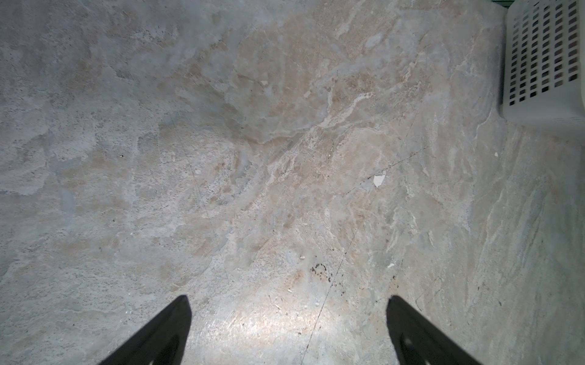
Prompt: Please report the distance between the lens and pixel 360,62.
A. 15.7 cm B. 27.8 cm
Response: B

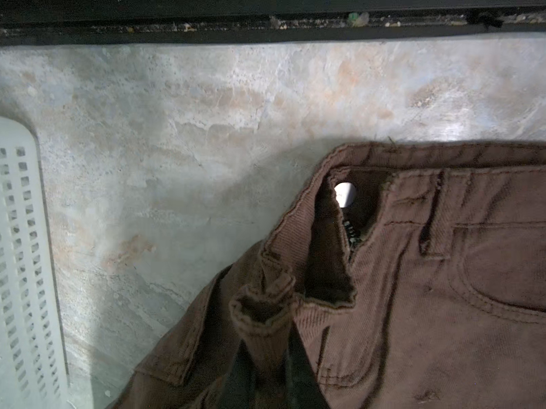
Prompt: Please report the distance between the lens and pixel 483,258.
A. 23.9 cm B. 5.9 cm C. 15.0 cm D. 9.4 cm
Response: C

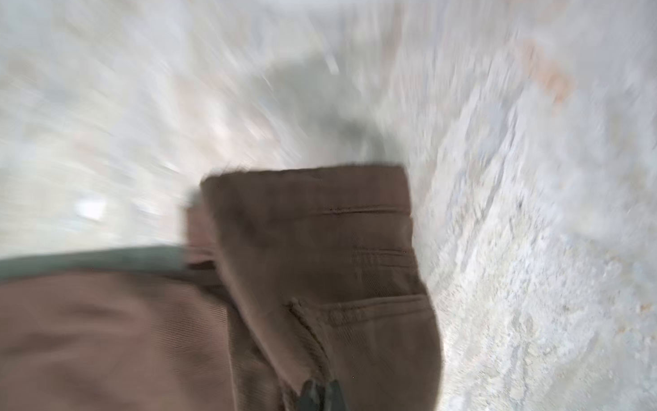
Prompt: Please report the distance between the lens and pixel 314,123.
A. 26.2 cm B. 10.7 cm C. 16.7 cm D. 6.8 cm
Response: A

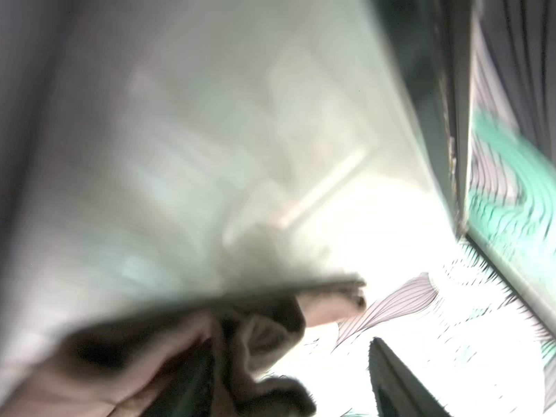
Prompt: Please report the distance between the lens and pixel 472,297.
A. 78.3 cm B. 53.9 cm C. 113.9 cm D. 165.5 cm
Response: B

